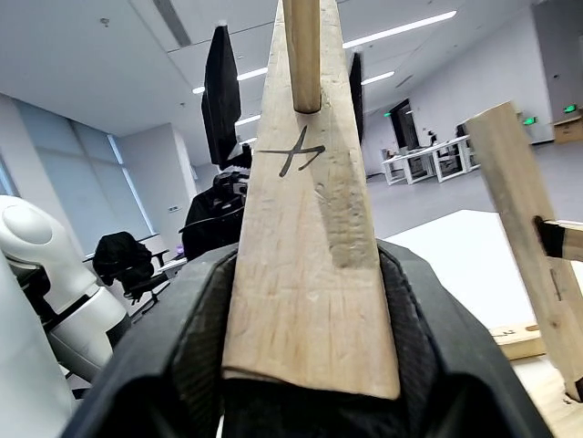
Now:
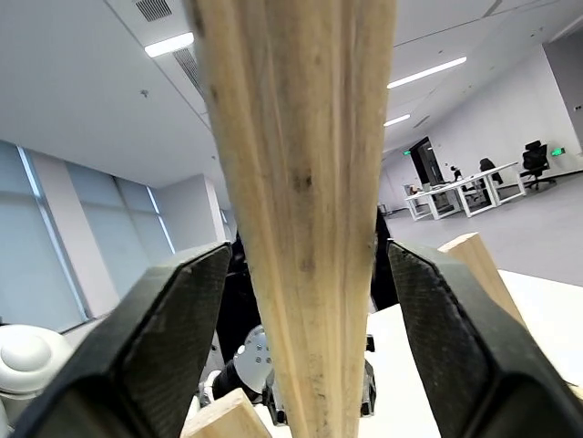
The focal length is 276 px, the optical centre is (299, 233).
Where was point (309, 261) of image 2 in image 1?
moved
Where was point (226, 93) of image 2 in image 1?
moved
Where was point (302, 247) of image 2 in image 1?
moved
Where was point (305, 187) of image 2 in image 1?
moved
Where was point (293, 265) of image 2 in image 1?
moved
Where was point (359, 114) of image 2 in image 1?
moved
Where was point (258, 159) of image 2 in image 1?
moved
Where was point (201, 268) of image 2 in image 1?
on the gripper
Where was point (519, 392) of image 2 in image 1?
on the gripper
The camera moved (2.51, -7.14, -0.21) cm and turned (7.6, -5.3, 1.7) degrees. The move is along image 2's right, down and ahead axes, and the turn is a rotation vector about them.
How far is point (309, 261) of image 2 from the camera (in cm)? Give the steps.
Same point in image 1: it moved, so can't triangulate
Depth by eye ≈ 8.2 cm
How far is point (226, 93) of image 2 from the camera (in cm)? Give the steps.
Same point in image 1: it moved, so can't triangulate
Depth by eye ≈ 6.2 cm
